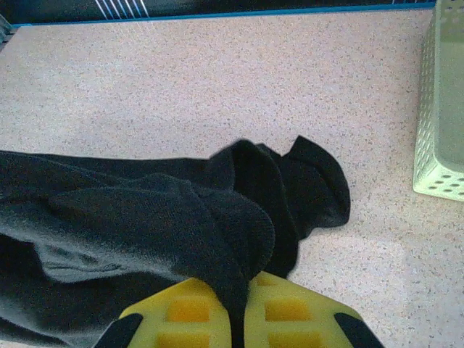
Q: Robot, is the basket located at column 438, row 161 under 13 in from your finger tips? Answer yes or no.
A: yes
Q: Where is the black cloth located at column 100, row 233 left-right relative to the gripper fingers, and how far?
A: 4.1 cm left to line up with the black cloth located at column 100, row 233.
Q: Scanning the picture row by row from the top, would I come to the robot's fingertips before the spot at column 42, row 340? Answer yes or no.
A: Yes.
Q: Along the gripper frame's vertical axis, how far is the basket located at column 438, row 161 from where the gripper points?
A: The up/down move of the end effector in its own frame that lines it up with the basket located at column 438, row 161 is 3.4 cm down.
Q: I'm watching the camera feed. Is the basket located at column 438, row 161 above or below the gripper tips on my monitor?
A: In the picture, the basket located at column 438, row 161 is above the gripper tips.
